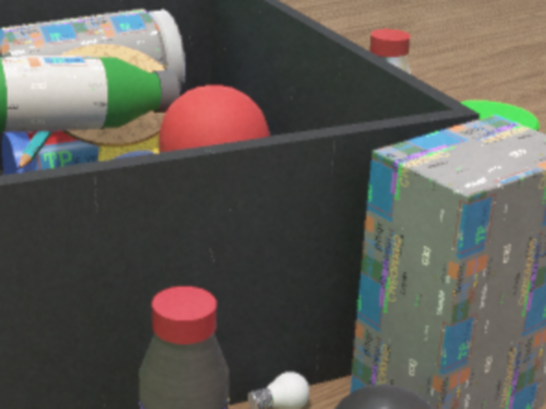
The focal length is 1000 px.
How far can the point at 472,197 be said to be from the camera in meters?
0.497

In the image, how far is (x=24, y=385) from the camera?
0.541 meters

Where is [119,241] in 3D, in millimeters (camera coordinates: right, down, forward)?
(-82, 20, 529)

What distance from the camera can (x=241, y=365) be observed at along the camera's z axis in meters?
0.603

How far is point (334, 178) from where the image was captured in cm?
57.4

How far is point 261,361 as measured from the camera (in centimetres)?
60.8

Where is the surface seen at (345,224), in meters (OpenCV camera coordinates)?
(0.042, 0.012, 0.592)

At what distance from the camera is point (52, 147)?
2.606 ft

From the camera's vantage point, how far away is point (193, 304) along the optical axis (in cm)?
47.0

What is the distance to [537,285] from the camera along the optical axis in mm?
567

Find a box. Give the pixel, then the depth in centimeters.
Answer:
(469, 271), 51.9 centimeters

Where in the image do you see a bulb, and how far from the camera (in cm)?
(282, 395), 59.8 cm
